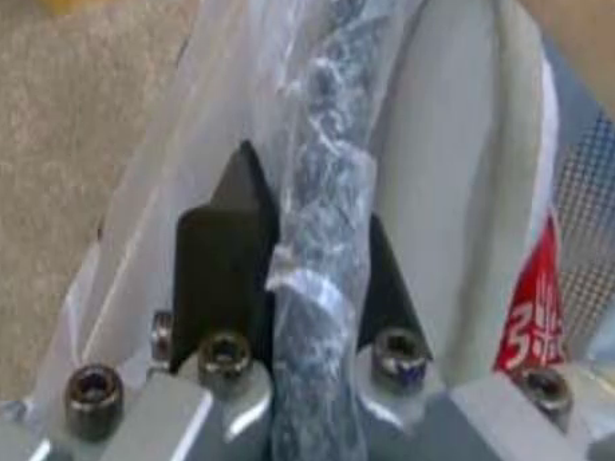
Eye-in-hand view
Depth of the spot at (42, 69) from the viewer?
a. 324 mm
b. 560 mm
b
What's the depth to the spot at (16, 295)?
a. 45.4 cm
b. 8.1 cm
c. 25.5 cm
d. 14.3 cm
a
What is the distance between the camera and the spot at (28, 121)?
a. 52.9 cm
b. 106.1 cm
a
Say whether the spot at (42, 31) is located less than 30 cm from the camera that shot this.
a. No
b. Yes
a
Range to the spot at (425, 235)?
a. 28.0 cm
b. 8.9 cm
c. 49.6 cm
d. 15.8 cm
d
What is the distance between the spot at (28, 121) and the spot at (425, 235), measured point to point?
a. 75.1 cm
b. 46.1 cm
b
